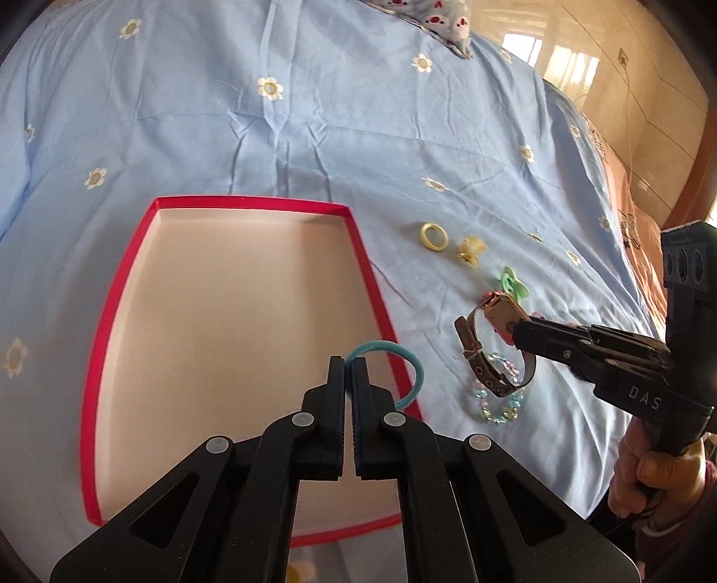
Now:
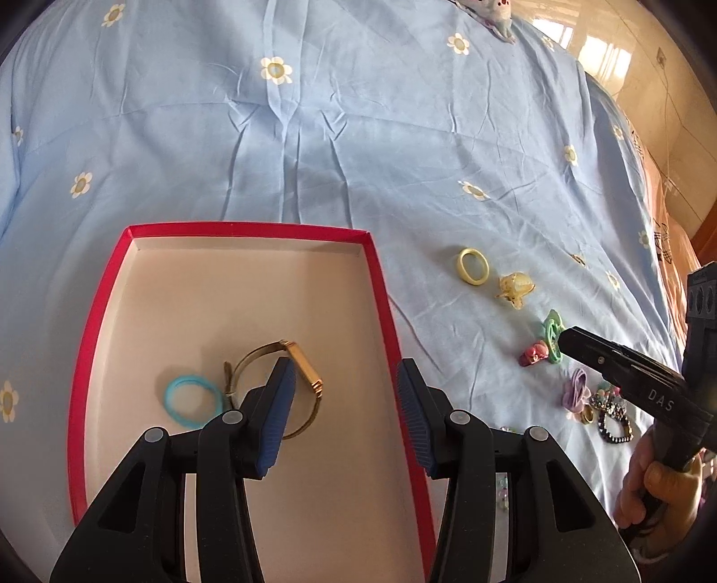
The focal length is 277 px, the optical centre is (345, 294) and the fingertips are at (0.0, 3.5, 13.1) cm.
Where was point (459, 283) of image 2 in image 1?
[423, 249]
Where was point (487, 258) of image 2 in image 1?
[446, 230]
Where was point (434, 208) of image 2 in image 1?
[399, 196]
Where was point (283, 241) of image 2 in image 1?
[283, 213]
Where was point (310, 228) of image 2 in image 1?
[304, 202]
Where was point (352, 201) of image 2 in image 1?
[333, 190]
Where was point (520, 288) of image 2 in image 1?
[475, 249]
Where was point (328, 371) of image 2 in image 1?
[321, 309]
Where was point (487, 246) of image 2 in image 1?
[445, 222]
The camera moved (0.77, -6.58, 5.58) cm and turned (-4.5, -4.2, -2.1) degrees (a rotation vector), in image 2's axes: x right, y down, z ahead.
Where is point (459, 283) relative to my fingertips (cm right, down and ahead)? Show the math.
Match in image 1: (423, 249)
Lens distortion: small
Without the rotation = (423, 249) rotated by (4.5, 4.2, 2.1) degrees = (449, 228)
Disparity in y = 228 - 283 = -55 px
Pixels from centre = 228 - 294 = -66 px
Depth = (focal length × move down - pixels from centre × move ahead) / disparity = (277 × (-6.58) - (-66) × 5.58) / (-55) = (-1822.66 - (-368.28)) / (-55) = -1454.38 / (-55) = 26.4 cm
Right of the camera ≈ 11.5 cm
Down from the camera ≈ -1.2 cm
From the fingertips = (right, down, depth) - fingertips = (11.5, -1.2, 26.4) - (0.0, 3.5, 13.1) = (11.5, -4.7, 13.3) cm
Between the fingers? no
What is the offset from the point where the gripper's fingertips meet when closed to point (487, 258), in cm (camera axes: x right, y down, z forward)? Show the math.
Match in image 1: (446, 230)
Lens distortion: noticeable, but triangulation still works here
Without the rotation = (446, 230) rotated by (4.5, 4.2, 2.1) degrees = (475, 209)
Disparity in y = 209 - 258 = -49 px
Pixels from centre = 209 - 294 = -85 px
Depth = (focal length × move down - pixels from centre × move ahead) / disparity = (277 × (-6.58) - (-85) × 5.58) / (-49) = (-1822.66 - (-474.3)) / (-49) = -1348.36 / (-49) = 27.5 cm
Right of the camera ≈ 15.6 cm
Down from the camera ≈ -4.1 cm
From the fingertips = (right, down, depth) - fingertips = (15.6, -4.1, 27.5) - (0.0, 3.5, 13.1) = (15.6, -7.6, 14.4) cm
Between the fingers? no
